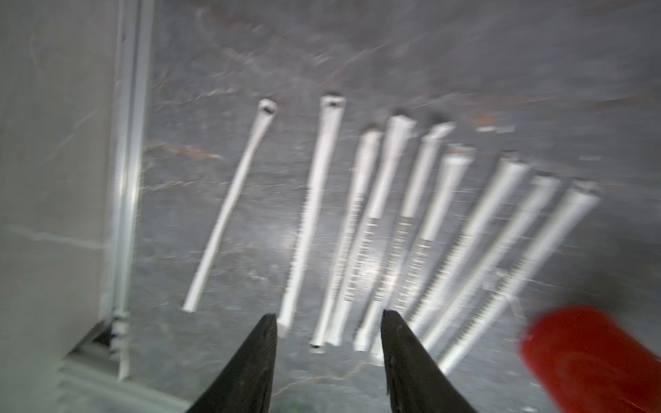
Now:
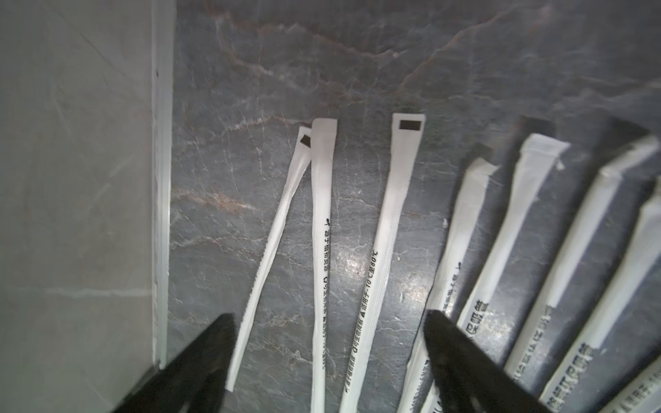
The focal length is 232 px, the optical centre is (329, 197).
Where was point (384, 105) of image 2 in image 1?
[318, 90]
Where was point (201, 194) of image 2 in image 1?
[175, 145]
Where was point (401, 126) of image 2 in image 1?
[328, 104]
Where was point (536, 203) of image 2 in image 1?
[401, 157]
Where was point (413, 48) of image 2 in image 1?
[334, 56]
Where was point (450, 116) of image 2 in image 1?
[355, 101]
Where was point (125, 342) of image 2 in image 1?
[74, 294]
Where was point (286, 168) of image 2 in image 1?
[249, 127]
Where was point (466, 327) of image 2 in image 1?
[363, 235]
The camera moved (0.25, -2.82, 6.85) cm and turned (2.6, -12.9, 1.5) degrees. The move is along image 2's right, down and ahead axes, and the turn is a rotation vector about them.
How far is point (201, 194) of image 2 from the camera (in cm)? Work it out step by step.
Same point in image 1: (175, 145)
Lens distortion: small
With the camera's turn undone = (175, 145) rotated by (-2.6, 12.9, -1.5) degrees = (241, 164)
Shift in x = 241 - 201 = 40 px
Pixels from centre = 241 - 329 = -88 px
Depth = (focal length × move right - pixels from centre × move ahead) / shift = (232 × 0.25 - (-88) × 6.85) / 40 = (58 - (-602.8)) / 40 = 660.8 / 40 = 16.5 cm
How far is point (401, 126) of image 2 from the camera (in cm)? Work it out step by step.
Same point in image 1: (328, 104)
Lens distortion: small
With the camera's turn undone = (328, 104) rotated by (-2.6, 12.9, -1.5) degrees = (378, 113)
Shift in x = 378 - 401 = -23 px
Pixels from centre = 378 - 329 = 49 px
Depth = (focal length × move right - pixels from centre × move ahead) / shift = (232 × 0.25 - 49 × 6.85) / (-23) = (58 - 335.65) / (-23) = -277.65 / (-23) = 12.1 cm
